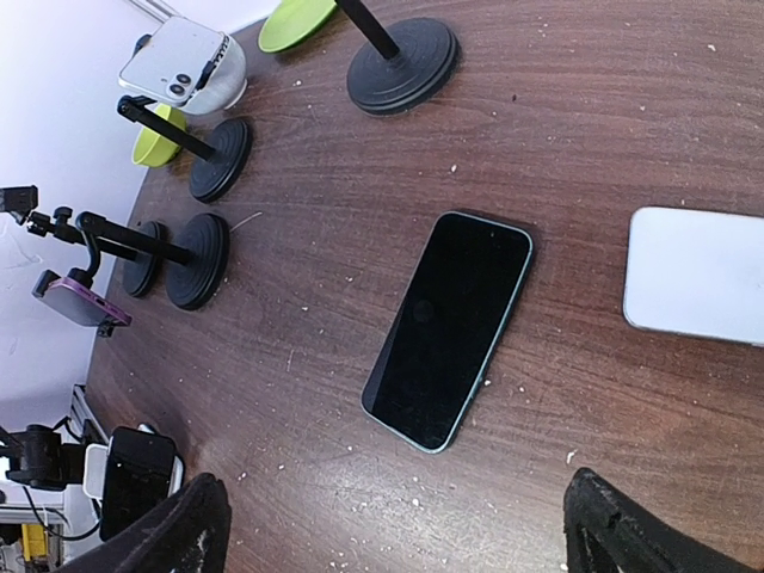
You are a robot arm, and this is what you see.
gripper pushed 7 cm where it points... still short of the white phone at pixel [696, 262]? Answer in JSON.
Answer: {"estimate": true}
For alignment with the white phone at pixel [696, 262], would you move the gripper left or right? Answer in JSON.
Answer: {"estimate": "right"}
